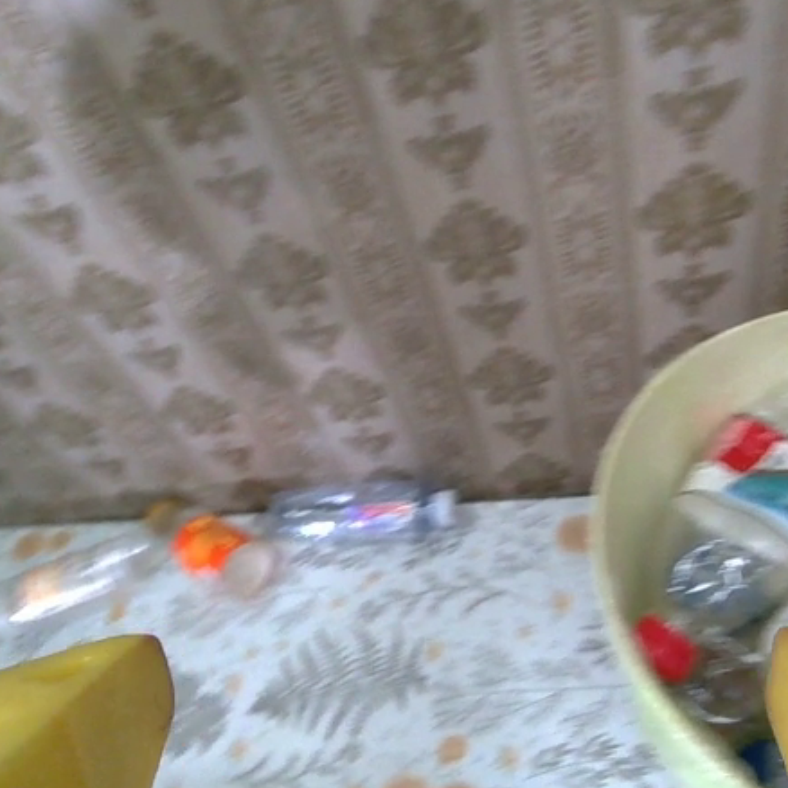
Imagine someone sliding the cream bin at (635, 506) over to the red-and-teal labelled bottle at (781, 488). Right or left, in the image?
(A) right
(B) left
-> (A) right
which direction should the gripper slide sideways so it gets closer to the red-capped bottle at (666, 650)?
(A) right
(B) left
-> (A) right
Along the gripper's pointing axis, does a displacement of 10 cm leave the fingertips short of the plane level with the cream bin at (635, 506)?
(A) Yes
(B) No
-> (A) Yes
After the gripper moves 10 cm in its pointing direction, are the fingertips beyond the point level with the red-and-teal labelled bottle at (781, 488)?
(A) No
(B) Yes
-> (A) No
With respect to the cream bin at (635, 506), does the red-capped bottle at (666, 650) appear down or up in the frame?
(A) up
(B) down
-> (B) down
